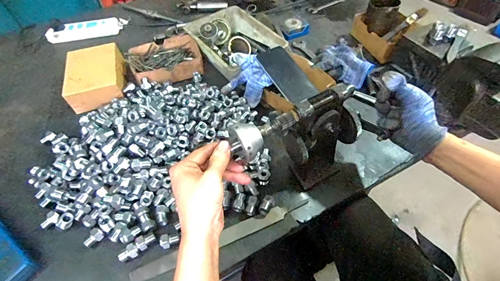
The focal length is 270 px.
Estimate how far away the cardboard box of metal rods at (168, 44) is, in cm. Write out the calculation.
Endpoints: (127, 74), (201, 55)
Physical size ~ 20.0 cm
Apparent size = sqrt((201 - 127)**2 + (74 - 55)**2) = 76 px
Distance = focal length * physical size / apparent size = 270 * 20.0 / 76 = 71.1 cm
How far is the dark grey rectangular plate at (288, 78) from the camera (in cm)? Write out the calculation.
Endpoints: (266, 50), (305, 99)
Physical size ~ 14.0 cm
Apparent size = sqrt((305 - 266)**2 + (99 - 50)**2) = 63 px
Distance = focal length * physical size / apparent size = 270 * 14.0 / 63 = 60.0 cm
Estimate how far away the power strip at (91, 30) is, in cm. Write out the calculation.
Endpoints: (44, 36), (127, 24)
Physical size ~ 25.9 cm
Apparent size = sqrt((127 - 44)**2 + (36 - 24)**2) = 84 px
Distance = focal length * physical size / apparent size = 270 * 25.9 / 84 = 83.2 cm
